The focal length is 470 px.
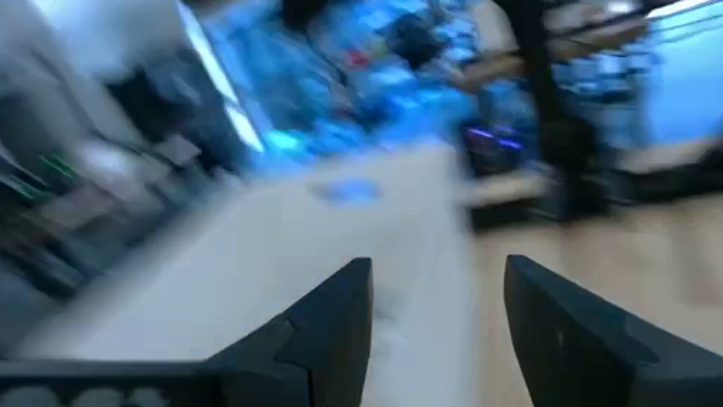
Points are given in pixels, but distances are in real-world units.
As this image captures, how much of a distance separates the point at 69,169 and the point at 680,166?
13.483 ft

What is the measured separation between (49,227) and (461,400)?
386.3cm

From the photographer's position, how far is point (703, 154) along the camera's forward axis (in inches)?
23.89

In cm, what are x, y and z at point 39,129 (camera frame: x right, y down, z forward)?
(-244.0, -56.3, 369.4)

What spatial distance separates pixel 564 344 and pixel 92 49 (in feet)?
15.912

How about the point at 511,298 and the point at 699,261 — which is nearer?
the point at 511,298

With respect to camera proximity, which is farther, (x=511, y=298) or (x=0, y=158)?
(x=0, y=158)

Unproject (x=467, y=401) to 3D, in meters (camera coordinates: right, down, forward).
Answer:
(0.102, 0.190, 0.438)

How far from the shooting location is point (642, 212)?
0.596 m

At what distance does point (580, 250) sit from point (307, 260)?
0.357 metres

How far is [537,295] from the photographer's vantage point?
8.2cm

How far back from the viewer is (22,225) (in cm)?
343.1

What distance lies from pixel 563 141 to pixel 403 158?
216 mm

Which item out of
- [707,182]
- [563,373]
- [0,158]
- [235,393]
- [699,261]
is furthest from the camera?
[0,158]

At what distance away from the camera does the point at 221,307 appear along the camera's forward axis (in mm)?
564

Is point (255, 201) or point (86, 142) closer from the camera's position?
point (255, 201)

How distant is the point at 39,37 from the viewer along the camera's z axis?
3887 millimetres

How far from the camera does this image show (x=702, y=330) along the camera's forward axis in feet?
1.325

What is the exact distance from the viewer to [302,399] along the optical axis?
2.24 inches

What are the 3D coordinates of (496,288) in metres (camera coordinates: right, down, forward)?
(0.171, 0.108, 0.577)

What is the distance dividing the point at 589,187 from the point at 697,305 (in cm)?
23.6

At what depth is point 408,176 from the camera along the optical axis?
1.894 ft

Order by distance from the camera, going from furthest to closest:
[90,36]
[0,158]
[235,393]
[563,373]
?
[90,36] > [0,158] > [563,373] > [235,393]
